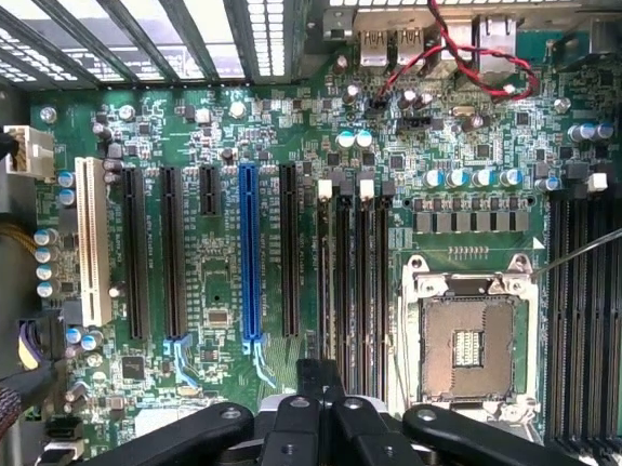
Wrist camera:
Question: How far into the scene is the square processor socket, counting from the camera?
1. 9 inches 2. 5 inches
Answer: 1

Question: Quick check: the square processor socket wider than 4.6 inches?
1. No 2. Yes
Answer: 1

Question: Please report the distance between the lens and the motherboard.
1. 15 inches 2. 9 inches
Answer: 2

